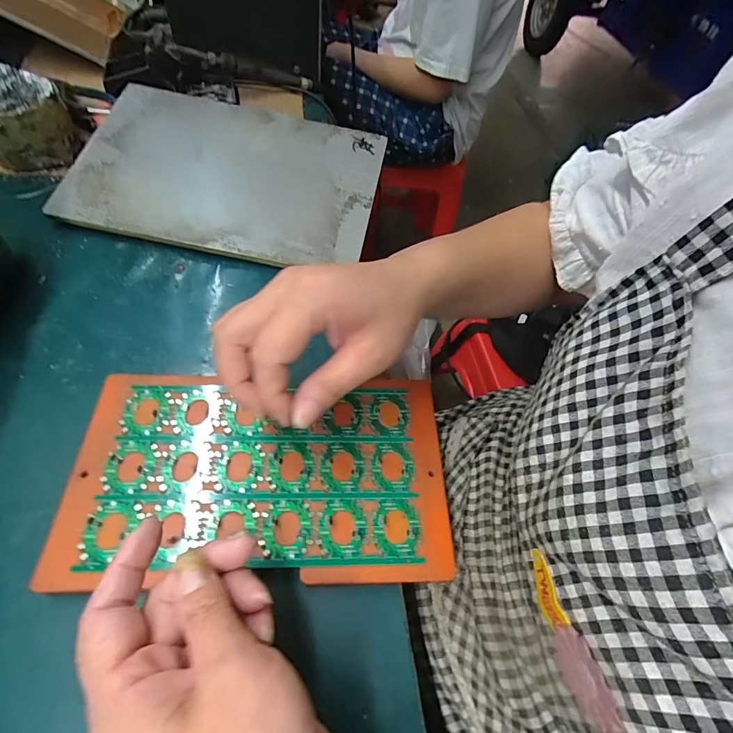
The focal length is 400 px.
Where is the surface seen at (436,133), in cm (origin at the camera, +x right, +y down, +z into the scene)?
(16.0, -53.1, 91.4)

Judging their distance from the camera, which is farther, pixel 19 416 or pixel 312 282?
pixel 19 416

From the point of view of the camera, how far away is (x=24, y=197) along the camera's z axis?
41.0 cm

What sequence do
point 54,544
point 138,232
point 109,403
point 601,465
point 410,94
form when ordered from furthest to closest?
point 410,94, point 138,232, point 109,403, point 54,544, point 601,465

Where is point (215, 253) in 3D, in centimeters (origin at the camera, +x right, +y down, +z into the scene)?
(-14.5, -10.8, 38.4)

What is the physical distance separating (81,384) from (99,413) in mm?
45

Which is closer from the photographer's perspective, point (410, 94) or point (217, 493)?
point (217, 493)

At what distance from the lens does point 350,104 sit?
0.877 m

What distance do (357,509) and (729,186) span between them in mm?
258

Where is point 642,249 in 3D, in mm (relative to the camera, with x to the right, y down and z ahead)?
(156, -66, 226)

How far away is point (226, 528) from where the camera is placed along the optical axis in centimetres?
24.4

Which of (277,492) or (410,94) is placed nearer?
(277,492)

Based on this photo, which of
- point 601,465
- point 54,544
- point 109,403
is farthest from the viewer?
point 109,403

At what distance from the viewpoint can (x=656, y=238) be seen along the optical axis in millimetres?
219

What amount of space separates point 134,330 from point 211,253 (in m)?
0.104

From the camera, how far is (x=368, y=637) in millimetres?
236

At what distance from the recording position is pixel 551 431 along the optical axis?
8.86 inches

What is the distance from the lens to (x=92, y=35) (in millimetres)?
487

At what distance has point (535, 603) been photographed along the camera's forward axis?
21.3 cm

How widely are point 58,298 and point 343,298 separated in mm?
291

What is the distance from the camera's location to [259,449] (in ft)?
0.891

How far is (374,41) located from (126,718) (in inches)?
49.90

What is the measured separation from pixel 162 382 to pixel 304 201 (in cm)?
22.6
